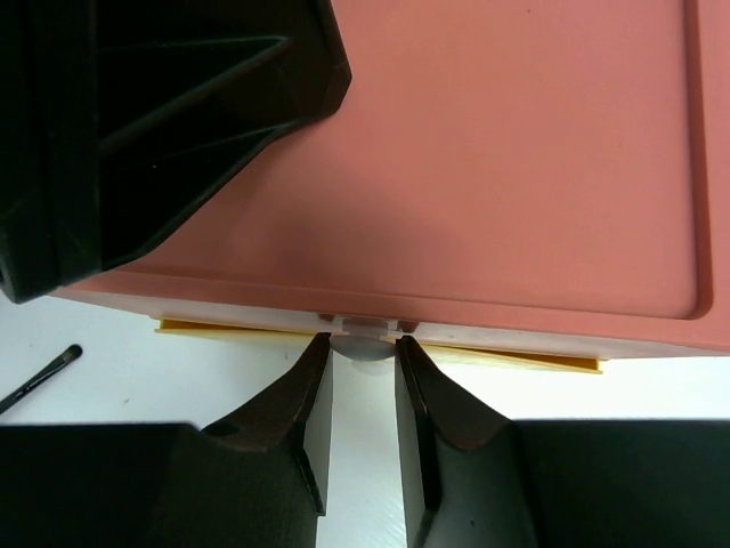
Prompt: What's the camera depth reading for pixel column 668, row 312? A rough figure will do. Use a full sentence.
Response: Pixel column 668, row 312 sits 4 inches from the camera.

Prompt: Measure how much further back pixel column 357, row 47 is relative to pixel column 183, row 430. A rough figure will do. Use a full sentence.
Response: How much farther pixel column 357, row 47 is than pixel column 183, row 430 from the camera: 3 inches.

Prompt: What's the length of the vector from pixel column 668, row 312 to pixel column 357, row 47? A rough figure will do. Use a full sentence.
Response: The straight-line distance between pixel column 668, row 312 and pixel column 357, row 47 is 4 inches.

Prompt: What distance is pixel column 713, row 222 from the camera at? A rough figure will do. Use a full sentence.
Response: The depth of pixel column 713, row 222 is 4 inches.

